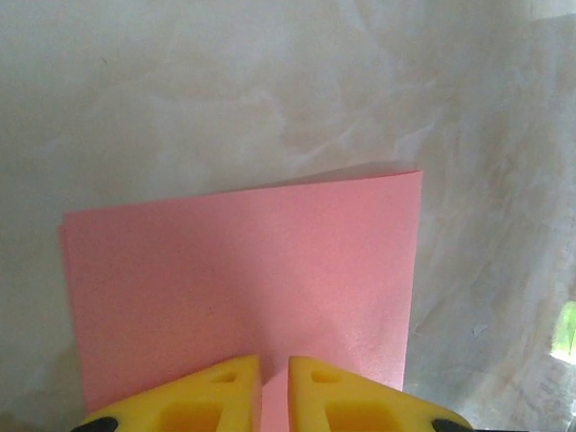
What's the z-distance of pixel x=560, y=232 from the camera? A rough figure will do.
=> 9 inches or so.
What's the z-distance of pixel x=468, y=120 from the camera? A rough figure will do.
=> 6 inches or so.
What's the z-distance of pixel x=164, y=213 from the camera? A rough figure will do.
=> 3 inches or so.
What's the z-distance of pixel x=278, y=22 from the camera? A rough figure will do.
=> 3 inches or so.
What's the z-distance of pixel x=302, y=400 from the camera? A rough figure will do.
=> 3 inches or so.
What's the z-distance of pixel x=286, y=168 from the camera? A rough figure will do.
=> 4 inches or so.
